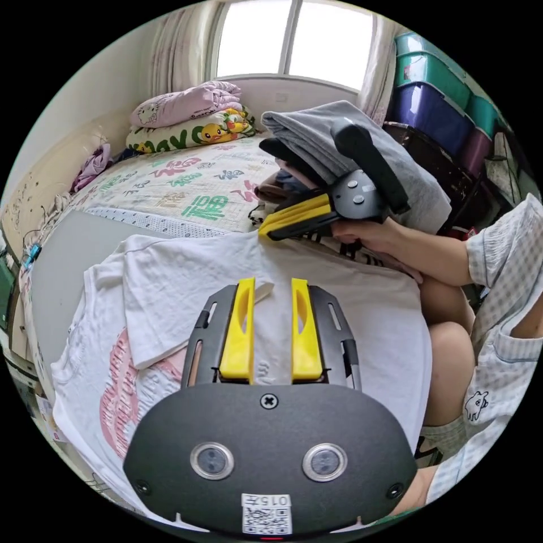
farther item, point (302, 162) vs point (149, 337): point (302, 162)
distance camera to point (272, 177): 31.1 centimeters
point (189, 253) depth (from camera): 23.0 centimeters
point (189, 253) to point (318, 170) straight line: 25.6 centimeters
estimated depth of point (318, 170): 23.1 centimeters
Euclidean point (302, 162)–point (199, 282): 26.6 centimeters
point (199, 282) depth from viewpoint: 21.1 centimeters
